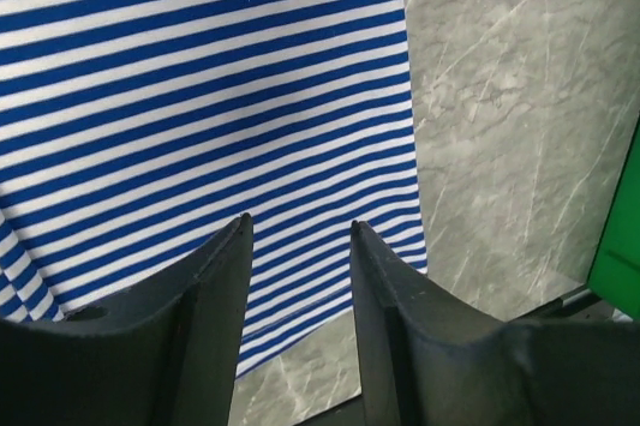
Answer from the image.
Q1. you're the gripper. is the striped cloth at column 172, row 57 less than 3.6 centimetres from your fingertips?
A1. no

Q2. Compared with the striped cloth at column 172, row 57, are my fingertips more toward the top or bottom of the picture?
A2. bottom

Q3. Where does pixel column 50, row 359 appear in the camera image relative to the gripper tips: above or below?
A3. below

